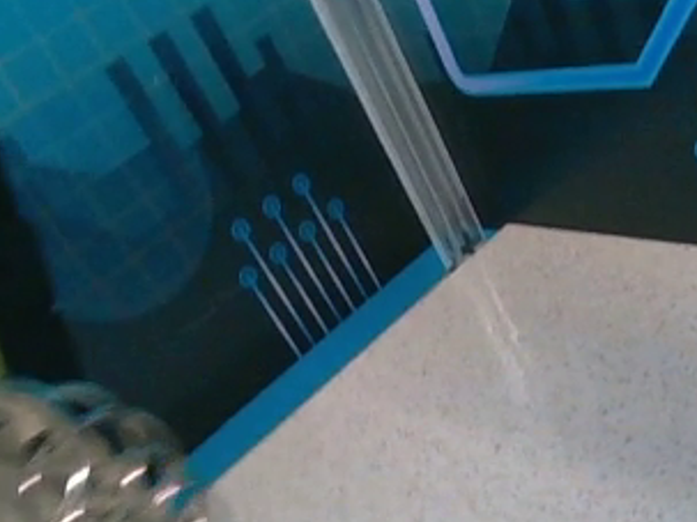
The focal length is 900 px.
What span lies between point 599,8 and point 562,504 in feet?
1.168

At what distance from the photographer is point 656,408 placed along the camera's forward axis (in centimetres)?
56.9

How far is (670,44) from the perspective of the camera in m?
0.625

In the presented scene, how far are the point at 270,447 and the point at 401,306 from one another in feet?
0.671

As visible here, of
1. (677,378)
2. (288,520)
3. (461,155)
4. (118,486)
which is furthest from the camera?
(461,155)

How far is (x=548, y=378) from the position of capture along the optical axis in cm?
65.2

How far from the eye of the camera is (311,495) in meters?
0.667

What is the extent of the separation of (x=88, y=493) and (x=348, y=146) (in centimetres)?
77.6

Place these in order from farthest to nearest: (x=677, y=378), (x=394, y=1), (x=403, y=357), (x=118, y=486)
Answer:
(x=394, y=1) → (x=403, y=357) → (x=677, y=378) → (x=118, y=486)

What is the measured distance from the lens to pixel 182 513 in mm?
122

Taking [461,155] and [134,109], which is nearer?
[134,109]

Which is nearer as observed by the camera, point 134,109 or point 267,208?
point 134,109

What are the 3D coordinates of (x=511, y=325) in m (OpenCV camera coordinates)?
(0.135, 0.053, 0.735)

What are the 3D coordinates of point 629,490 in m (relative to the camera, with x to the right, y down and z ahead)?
(0.169, 0.138, 0.518)

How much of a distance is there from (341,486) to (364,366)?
0.150m

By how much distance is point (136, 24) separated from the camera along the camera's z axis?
0.770 metres

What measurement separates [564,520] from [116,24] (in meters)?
0.518

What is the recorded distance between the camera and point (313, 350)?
87.6cm

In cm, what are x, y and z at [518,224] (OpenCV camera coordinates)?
(16.7, -3.6, 88.1)

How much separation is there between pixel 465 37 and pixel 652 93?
0.616ft

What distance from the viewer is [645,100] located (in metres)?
0.667

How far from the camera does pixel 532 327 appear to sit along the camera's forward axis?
71.9cm

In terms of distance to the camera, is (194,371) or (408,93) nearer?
(194,371)
